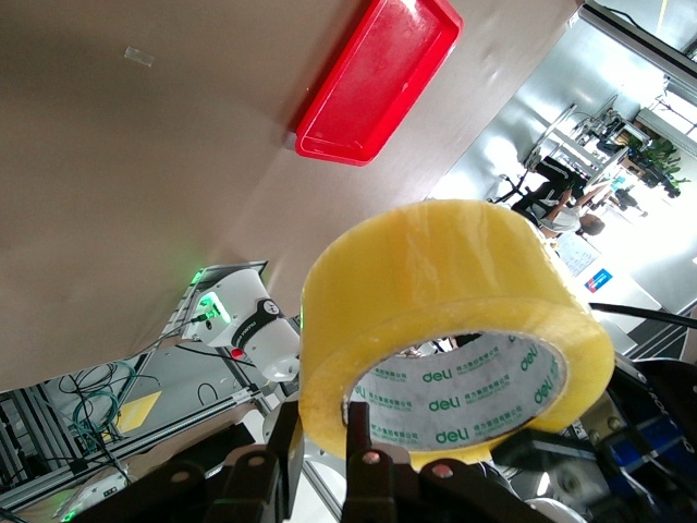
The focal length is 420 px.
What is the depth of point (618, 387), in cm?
24.2
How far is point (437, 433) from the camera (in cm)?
18.0
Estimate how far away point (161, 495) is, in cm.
10.1
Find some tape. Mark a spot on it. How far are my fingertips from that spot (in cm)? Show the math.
Where the fingertips would meet: at (325, 425), depth ≈ 16.4 cm
Tape: at (433, 269), depth ≈ 11.9 cm
Ahead = object depth - fingertip depth = 11.9 - 16.4 = -4.5 cm
Right of the fingertips ≈ 3.3 cm
Down from the fingertips ≈ -6.1 cm
Straight-line distance = √(ahead² + right² + down²) = √((-4.5)² + 3.3² + (-6.1)²) = 8.3 cm
